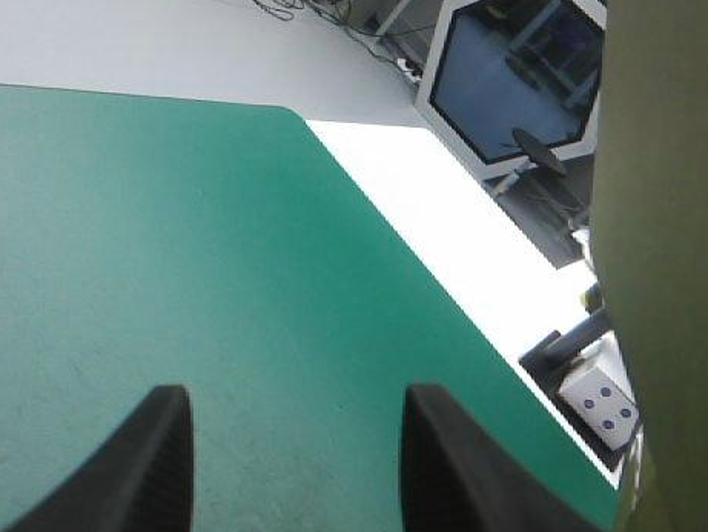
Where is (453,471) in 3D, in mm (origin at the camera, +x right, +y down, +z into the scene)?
(12, 24, 92)

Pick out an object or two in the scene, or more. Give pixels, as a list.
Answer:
- board [681,219]

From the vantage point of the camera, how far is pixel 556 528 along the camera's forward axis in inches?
3.18

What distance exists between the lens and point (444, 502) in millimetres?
95

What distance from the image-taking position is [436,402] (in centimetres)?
11.1

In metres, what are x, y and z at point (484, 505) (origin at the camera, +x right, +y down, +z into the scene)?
(0.014, 0.026, 0.084)

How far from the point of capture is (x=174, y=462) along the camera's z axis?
0.102m

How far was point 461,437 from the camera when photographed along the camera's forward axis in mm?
100

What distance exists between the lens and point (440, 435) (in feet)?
0.325

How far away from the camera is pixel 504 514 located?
8.3 centimetres

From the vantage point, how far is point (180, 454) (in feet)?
0.345
